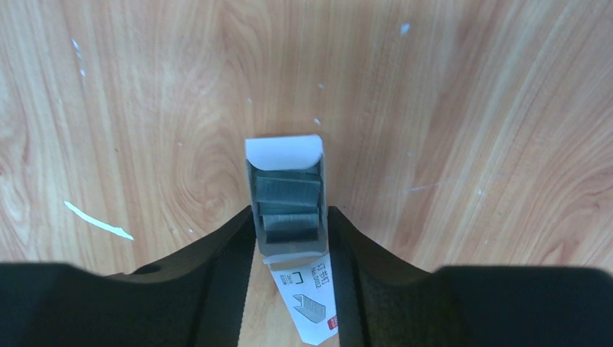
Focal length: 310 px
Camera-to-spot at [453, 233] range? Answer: The distance from the camera to the spot at [453, 233] comes out to 16.6 cm.
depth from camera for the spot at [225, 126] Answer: In this image, the depth of the spot at [225, 126] is roughly 12.9 cm.
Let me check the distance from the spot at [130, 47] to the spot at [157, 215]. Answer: The vector from the spot at [130, 47] to the spot at [157, 215] has a length of 7.7 cm.
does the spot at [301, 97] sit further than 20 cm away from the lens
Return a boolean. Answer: false
